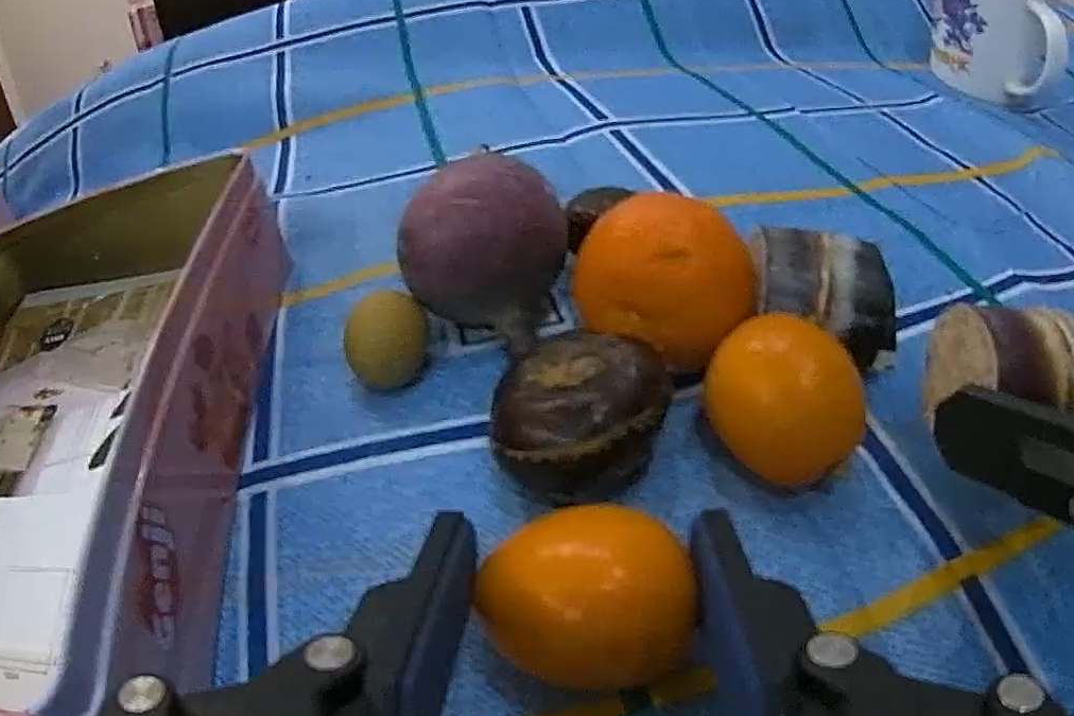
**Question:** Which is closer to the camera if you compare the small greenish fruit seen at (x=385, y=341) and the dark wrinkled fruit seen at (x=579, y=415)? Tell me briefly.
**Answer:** Should be the dark wrinkled fruit.

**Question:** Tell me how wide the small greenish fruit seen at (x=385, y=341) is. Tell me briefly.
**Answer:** Best guess: 25mm.

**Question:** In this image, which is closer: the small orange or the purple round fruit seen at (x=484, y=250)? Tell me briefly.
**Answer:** The small orange is closer to the camera.

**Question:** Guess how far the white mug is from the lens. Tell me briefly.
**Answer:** Its depth is about 308mm.

